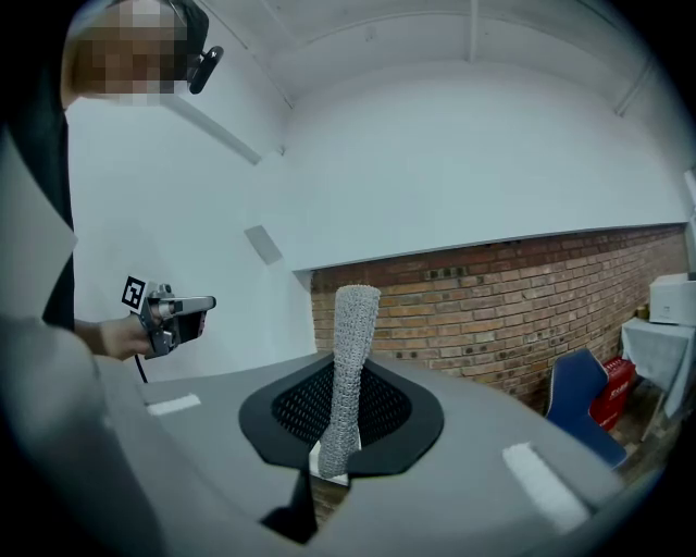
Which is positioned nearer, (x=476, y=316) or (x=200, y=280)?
(x=200, y=280)

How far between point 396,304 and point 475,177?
0.764 m

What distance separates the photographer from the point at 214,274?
60.8 cm

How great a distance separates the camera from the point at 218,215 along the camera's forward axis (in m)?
0.645

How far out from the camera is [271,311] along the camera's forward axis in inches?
31.40

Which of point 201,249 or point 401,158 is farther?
point 401,158

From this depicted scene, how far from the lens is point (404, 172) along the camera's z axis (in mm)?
738

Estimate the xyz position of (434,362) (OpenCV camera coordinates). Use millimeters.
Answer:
(448, 471, 740)

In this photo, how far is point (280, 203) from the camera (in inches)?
36.65

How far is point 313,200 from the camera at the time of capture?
90.7 centimetres

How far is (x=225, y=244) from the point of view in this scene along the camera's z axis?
2.203 feet

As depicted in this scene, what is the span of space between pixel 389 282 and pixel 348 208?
0.453 meters

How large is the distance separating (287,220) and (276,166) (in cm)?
40.8

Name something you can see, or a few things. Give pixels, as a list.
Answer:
- rolled grey mesh cloth (351, 336)

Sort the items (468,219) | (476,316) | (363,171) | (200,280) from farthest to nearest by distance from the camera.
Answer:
(363,171) > (476,316) > (468,219) > (200,280)

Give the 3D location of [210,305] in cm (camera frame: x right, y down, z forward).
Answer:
(-26.6, 6.1, 25.6)

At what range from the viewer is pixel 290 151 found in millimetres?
1029

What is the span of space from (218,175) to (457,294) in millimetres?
1379
